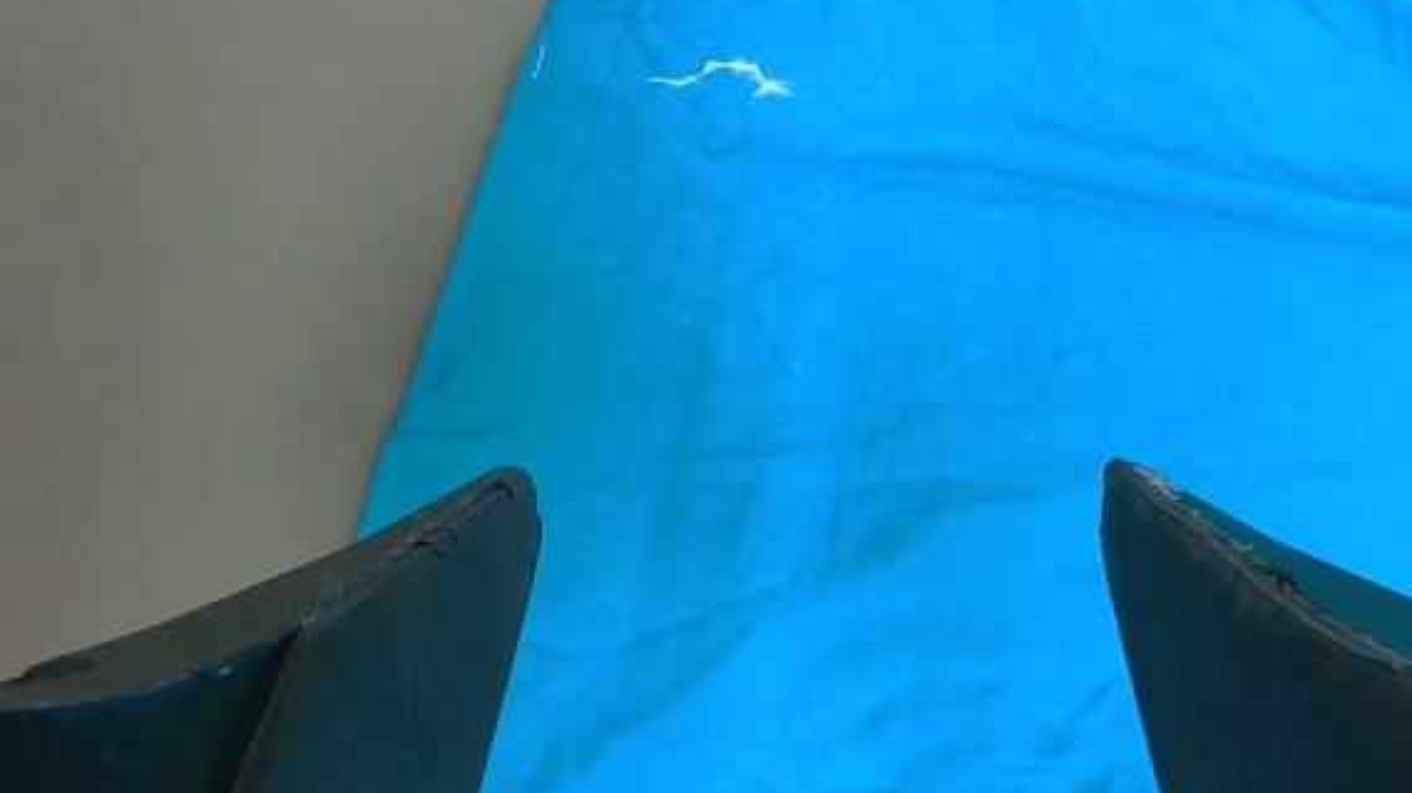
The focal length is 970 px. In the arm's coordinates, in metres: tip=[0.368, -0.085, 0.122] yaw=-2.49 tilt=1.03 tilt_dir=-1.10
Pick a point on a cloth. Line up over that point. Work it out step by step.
Cloth: pixel (985, 132)
Going straight down, the gripper lands at: (708, 492)
Error right in the picture ≈ 0.078 m
Error up in the picture ≈ 0.100 m
Picture right, in the arm's axes = (cos(yaw), sin(yaw)) = (cos(-2.49), sin(-2.49)) = (-0.795, -0.606)
Picture up, in the arm's axes = (-sin(yaw), cos(yaw)) = (0.606, -0.795)
Move = error right × picture right + error up × picture up = 0.078 × (-0.795, -0.606) + 0.100 × (0.606, -0.795) = (-0.001, -0.127) m
Target = tip + move = (0.368, -0.085) + (-0.001, -0.127) = (0.367, -0.212) m
Length of the move = √((-0.001)² + (-0.127)²) = 0.127 m
Lined up before the move (within 0.02 m)? 0.127 ≥ 0.02, so no
